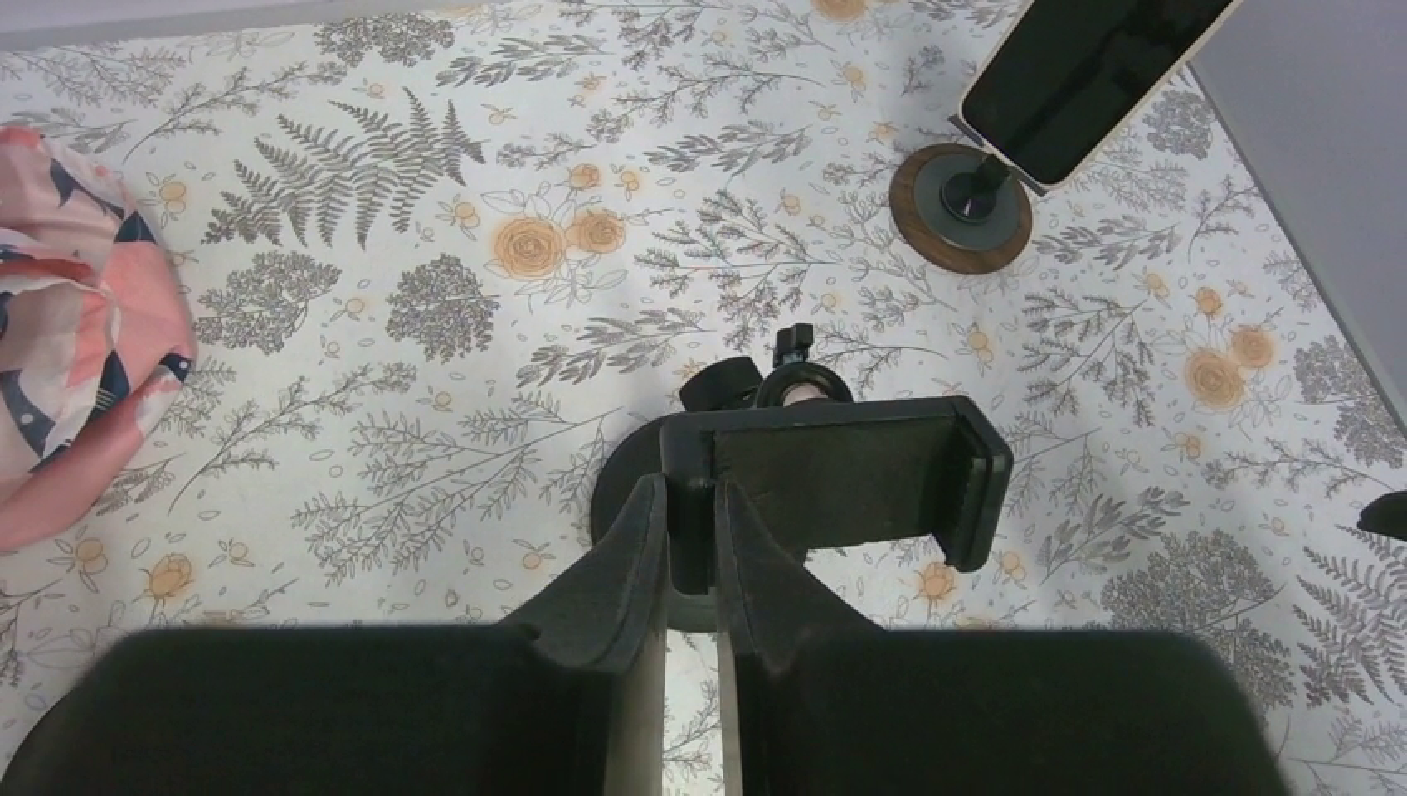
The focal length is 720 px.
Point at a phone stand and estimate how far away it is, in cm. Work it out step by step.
Location: (959, 206)
Edges: (910, 156), (1013, 259)
Span in pixels = sqrt((1013 - 910)^2 + (259 - 156)^2) = 146 px
Physical span: about 9.3 cm
Distance = focal length * physical span / span in pixels = 720 * 9.3 / 146 = 45.9 cm
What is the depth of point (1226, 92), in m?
0.527
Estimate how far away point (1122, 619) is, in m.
0.386
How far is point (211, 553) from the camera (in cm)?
33.3
